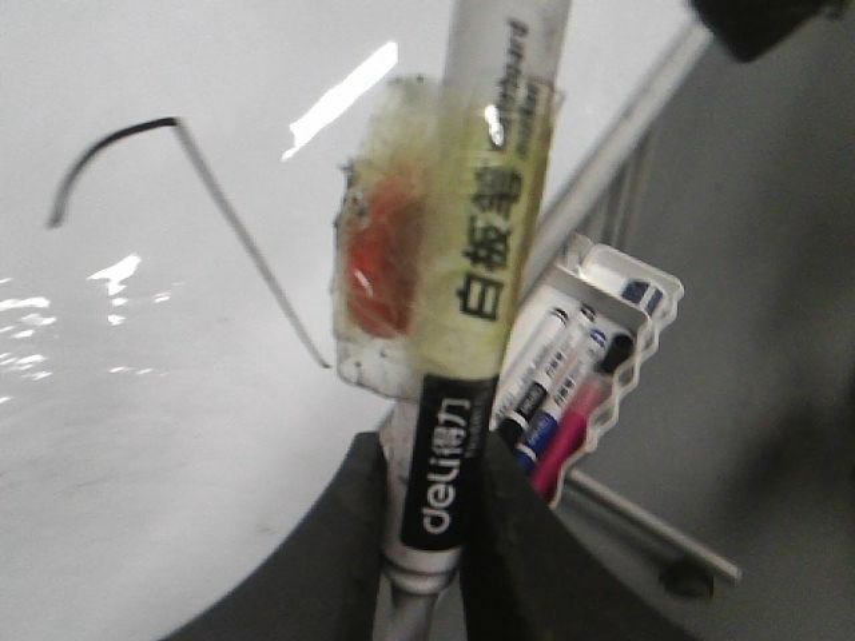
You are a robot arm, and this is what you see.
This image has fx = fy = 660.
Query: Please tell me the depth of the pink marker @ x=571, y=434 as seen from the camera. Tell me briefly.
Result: Roughly 17.0 inches.
